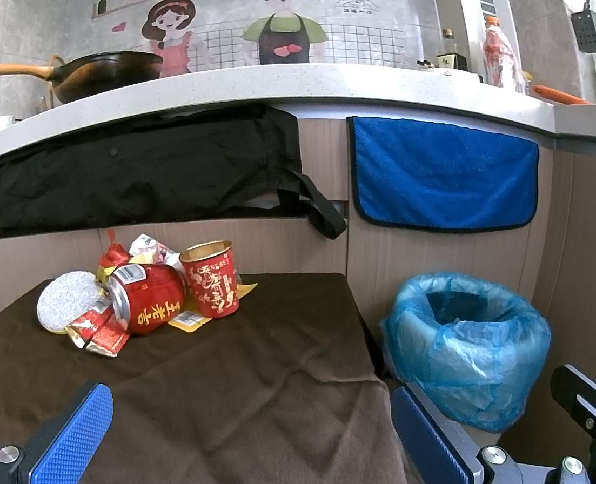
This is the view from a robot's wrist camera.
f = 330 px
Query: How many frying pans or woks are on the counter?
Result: There is one pan on the counter.
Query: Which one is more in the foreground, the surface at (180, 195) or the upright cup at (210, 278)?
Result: upright cup at (210, 278)
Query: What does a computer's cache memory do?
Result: It keeps frequently used data close at hand so the processor can get to it faster.
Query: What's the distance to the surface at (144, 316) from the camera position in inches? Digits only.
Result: 13.5
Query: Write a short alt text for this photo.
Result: A robot's grippers face a pile of empty packaging on a dark cloth, with a lined bin beside it in a kitchen.
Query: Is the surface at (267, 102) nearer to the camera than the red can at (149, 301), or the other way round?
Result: red can at (149, 301)
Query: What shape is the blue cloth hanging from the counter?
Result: Rectangular with rounded corners
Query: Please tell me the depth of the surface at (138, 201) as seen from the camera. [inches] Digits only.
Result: 19.8
